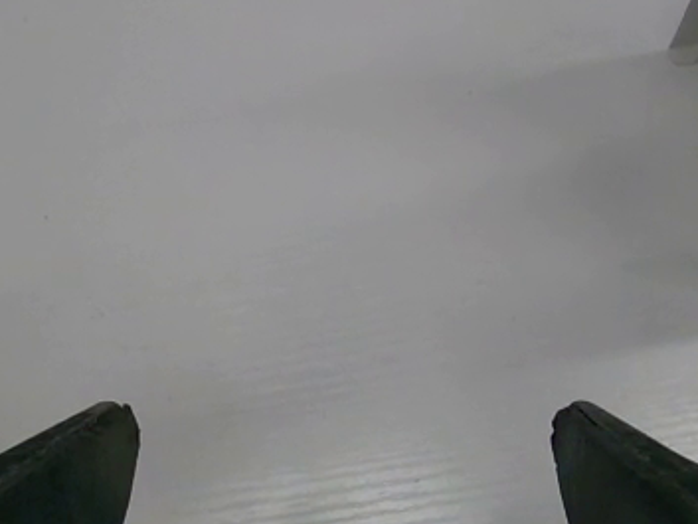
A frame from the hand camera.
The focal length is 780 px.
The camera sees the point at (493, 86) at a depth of 0.307 meters.
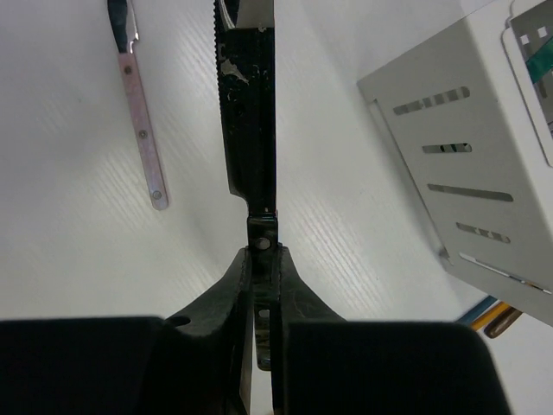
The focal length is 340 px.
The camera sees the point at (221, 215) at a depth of 0.274 meters.
